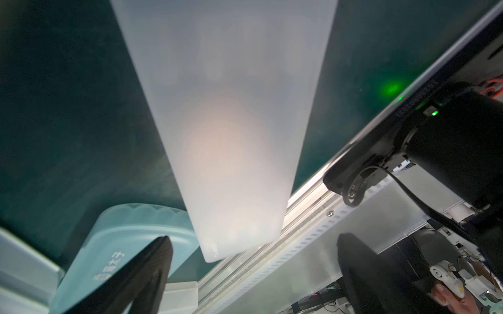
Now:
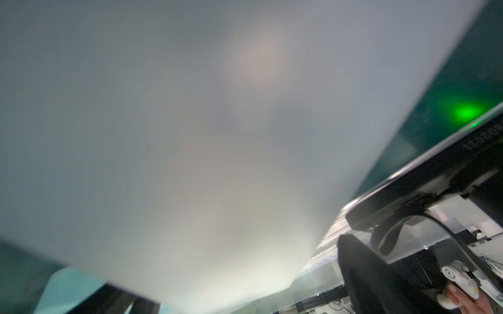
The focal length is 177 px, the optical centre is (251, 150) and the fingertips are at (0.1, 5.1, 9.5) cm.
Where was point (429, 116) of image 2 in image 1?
[362, 86]
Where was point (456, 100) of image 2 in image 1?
[381, 78]
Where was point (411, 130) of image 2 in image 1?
[353, 98]
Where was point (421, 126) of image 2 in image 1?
[358, 94]
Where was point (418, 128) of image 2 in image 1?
[357, 96]
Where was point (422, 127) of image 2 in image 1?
[359, 95]
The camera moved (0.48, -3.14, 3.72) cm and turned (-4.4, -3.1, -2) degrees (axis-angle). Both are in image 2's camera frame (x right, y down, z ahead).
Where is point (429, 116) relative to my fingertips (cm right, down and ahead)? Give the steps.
Same point in image 1: (362, 86)
Lens distortion: small
With the camera's turn undone = (362, 86) rotated by (4.4, 3.1, 2) degrees = (382, 72)
Shift in x = 382 - 429 = -47 px
Pixels from centre = 382 - 251 = 131 px
Depth = (focal length × move right - pixels from centre × move ahead) / shift = (177 × 0.48 - 131 × 3.72) / (-47) = (84.96 - 487.32) / (-47) = -402.36 / (-47) = 8.6 cm
Right of the camera ≈ 8.8 cm
Down from the camera ≈ -1.5 cm
From the fingertips = (right, down, depth) - fingertips = (8.8, -1.5, 8.6) - (0.1, 5.1, 9.5) = (8.7, -6.6, -0.9) cm
Is that point where the fingertips would close? no
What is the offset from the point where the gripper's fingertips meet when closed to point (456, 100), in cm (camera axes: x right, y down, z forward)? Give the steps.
Same point in image 1: (381, 78)
Lens distortion: small
With the camera's turn undone = (381, 78) rotated by (4.4, 3.1, 2) degrees = (404, 63)
Shift in x = 404 - 456 = -52 px
Pixels from centre = 404 - 251 = 153 px
Depth = (focal length × move right - pixels from centre × move ahead) / shift = (177 × 0.48 - 153 × 3.72) / (-52) = (84.96 - 569.16) / (-52) = -484.2 / (-52) = 9.3 cm
Right of the camera ≈ 10.9 cm
Down from the camera ≈ -2.4 cm
From the fingertips = (right, down, depth) - fingertips = (10.9, -2.4, 9.3) - (0.1, 5.1, 9.5) = (10.8, -7.5, -0.2) cm
Is that point where the fingertips would close? no
